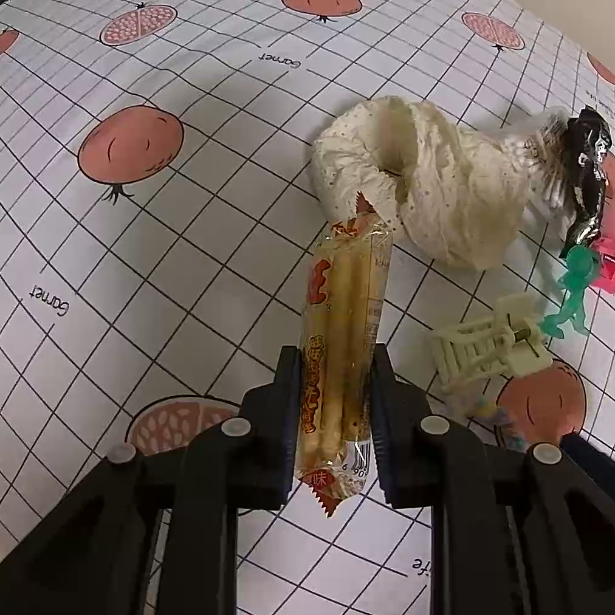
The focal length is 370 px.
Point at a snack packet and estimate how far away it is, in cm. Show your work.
Location: (349, 272)
Endpoints: (302, 352), (370, 359)
Span in pixels = √((370 - 302)² + (359 - 352)²) = 68 px
Real span ≈ 2.1 cm
Distance = focal length · real span / span in pixels = 370 · 2.1 / 68 = 11.4 cm
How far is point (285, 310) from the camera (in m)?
0.18
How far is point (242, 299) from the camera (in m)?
0.17
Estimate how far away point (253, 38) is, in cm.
24.6
